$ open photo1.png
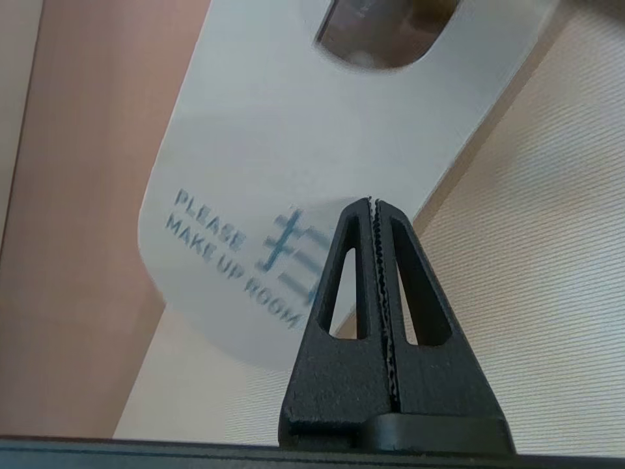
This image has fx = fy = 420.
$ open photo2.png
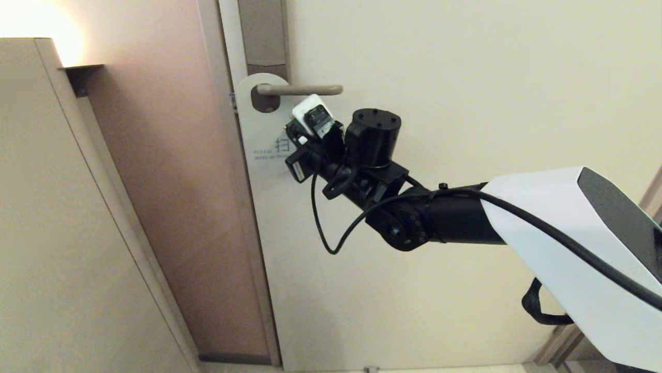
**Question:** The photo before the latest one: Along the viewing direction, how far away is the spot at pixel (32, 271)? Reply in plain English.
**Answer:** Approximately 507 mm.

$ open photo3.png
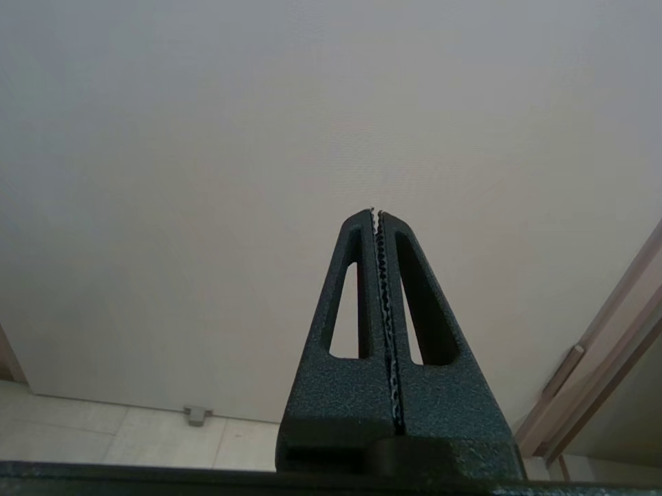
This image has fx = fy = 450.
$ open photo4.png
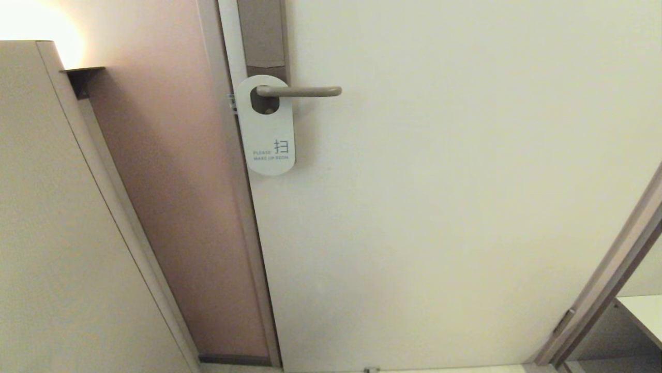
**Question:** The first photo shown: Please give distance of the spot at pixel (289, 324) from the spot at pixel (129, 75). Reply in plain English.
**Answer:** That's roughly 307 mm.

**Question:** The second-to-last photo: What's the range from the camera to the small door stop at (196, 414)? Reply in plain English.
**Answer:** 837 mm from the camera.

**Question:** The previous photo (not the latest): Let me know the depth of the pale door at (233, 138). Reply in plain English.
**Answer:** 513 mm or so.

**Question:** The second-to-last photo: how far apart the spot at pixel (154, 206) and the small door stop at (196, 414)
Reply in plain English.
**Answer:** Just about 452 mm.

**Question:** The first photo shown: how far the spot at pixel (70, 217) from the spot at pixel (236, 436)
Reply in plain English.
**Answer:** They're about 323 mm apart.

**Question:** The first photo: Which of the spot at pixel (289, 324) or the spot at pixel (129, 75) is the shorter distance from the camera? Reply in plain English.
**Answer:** It's the spot at pixel (289, 324).

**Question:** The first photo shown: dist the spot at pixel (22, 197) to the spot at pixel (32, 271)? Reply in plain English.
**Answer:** 91 mm or so.

